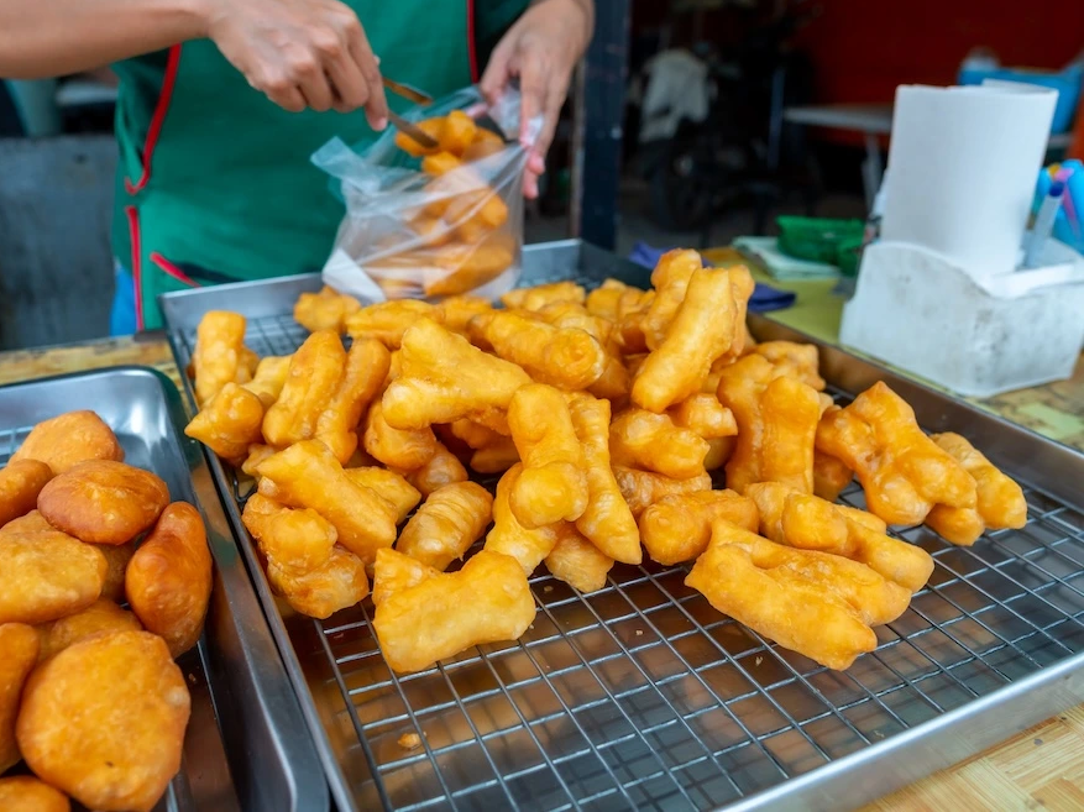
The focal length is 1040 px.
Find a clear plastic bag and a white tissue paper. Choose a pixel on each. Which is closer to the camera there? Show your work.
Clear plastic bag: pixel (430, 204), depth ≈ 83.8 cm
White tissue paper: pixel (965, 169), depth ≈ 76.2 cm
Depths: 76.2 < 83.8
Answer: white tissue paper
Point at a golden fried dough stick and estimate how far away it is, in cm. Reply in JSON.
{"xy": [796, 596], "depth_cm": 49.9}
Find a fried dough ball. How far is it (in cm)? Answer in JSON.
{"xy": [173, 579], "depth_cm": 49.0}
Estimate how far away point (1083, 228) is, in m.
0.75
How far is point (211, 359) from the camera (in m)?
0.68
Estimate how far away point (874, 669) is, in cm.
50.8
